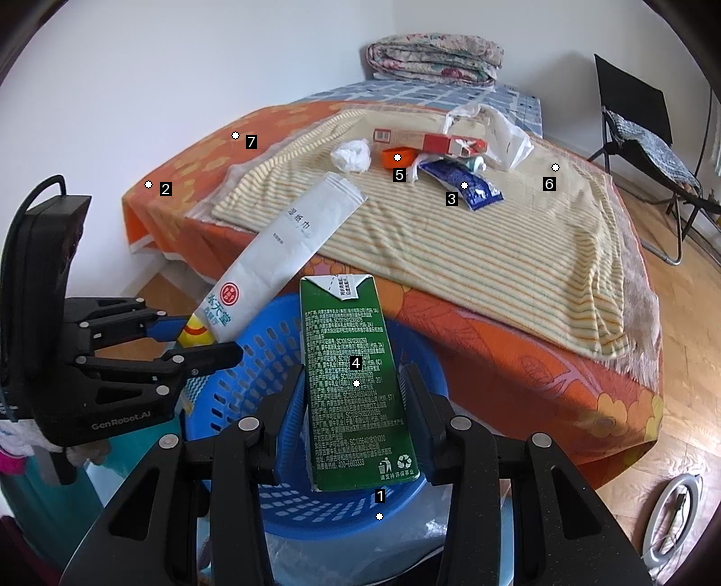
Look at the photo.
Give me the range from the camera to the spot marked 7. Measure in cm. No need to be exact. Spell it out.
Sixty-three centimetres.
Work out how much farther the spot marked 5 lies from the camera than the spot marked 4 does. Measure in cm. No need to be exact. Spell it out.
Twenty-one centimetres.
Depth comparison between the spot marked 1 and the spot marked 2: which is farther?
The spot marked 2.
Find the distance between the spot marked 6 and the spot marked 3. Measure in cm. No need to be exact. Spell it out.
Twenty-five centimetres.
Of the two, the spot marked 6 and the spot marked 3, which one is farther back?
The spot marked 6.
